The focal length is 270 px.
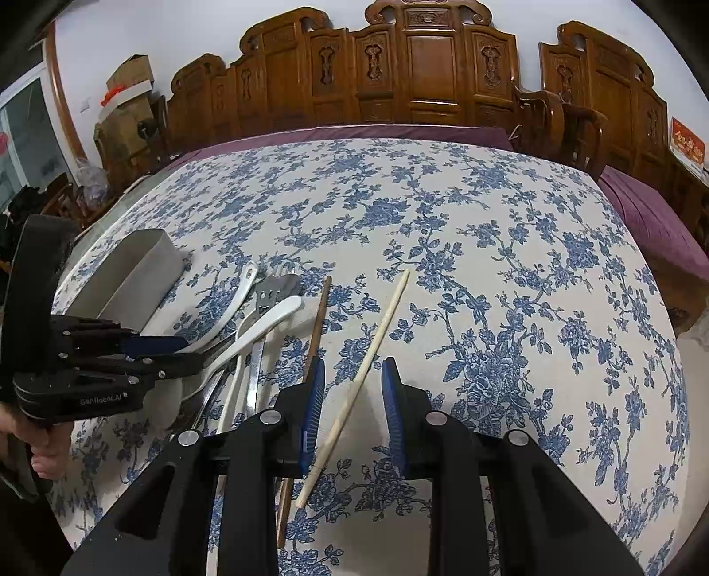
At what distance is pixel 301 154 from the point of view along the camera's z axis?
48.0 cm

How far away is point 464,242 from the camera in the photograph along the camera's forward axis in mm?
247

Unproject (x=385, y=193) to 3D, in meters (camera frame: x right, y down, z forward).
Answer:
(0.041, -0.133, 0.326)

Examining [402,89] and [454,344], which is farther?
[402,89]

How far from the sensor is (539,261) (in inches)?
8.60

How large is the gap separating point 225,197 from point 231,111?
49.81 inches

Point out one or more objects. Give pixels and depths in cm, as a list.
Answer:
- pale chopstick (355,390): 16.9 cm

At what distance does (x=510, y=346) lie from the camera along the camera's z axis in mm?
171

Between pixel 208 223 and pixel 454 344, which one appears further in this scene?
pixel 208 223

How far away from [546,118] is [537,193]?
31.1 centimetres

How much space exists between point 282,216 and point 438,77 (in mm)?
1001

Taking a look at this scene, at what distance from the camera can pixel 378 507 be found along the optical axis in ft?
0.39

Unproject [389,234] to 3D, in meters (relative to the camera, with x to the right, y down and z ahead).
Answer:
(0.037, -0.065, 0.268)

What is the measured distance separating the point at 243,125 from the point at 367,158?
123.7cm

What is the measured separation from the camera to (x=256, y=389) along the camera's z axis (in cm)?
17.4

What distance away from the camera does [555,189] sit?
0.30 m

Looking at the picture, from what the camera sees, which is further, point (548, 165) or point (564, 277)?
point (548, 165)

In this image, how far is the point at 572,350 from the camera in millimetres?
156
